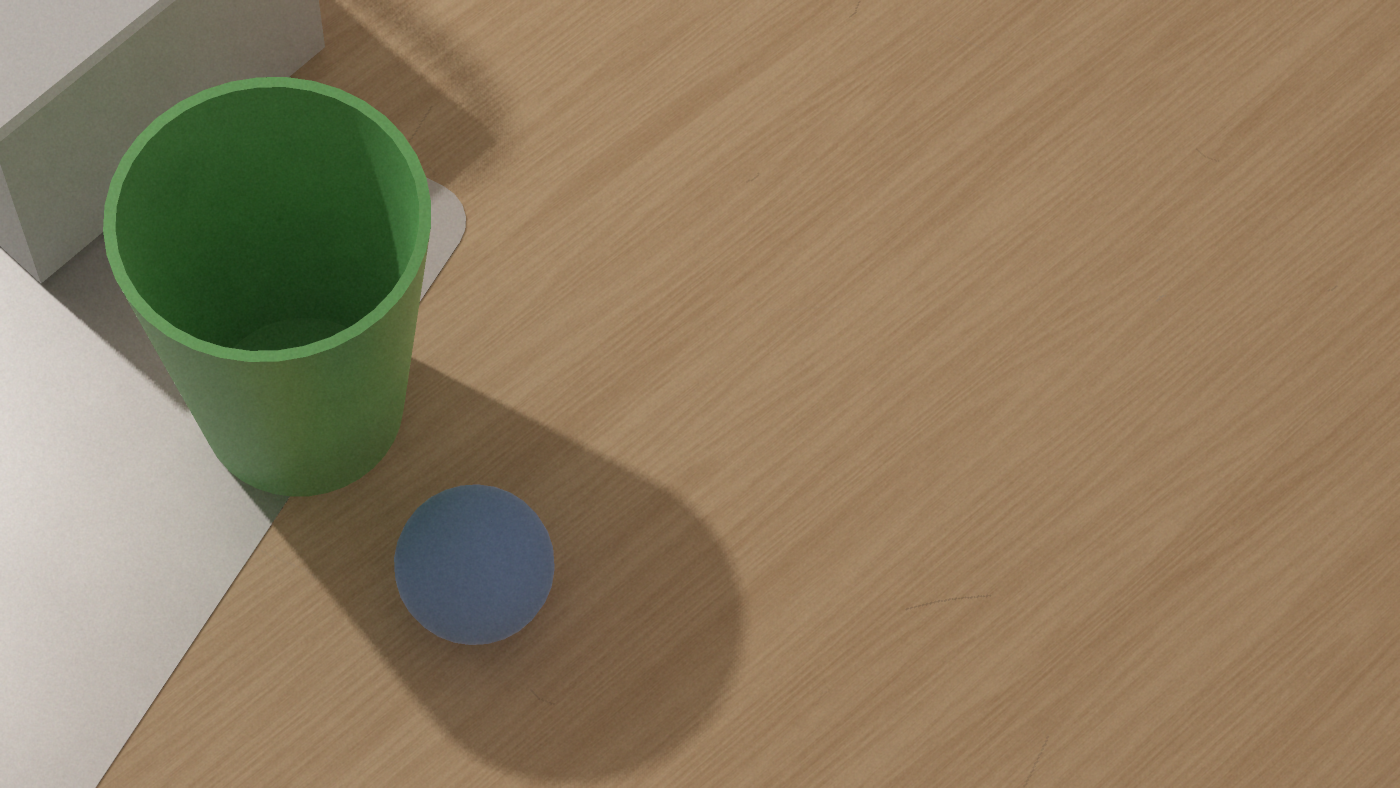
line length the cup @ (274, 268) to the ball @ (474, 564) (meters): 0.11
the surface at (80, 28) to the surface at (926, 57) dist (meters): 0.26
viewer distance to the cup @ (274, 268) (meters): 0.81
